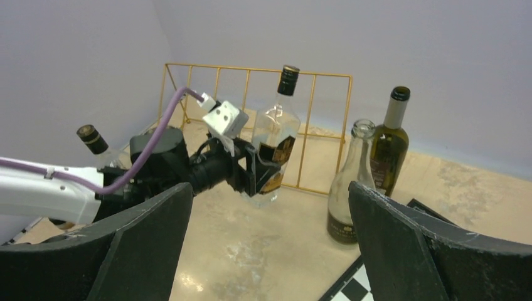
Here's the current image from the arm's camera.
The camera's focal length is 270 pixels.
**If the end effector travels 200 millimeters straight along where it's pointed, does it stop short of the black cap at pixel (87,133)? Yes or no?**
yes

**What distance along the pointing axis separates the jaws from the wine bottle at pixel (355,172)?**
about 17.9 centimeters

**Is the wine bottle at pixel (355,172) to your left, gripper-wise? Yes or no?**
no

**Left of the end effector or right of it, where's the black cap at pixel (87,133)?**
left

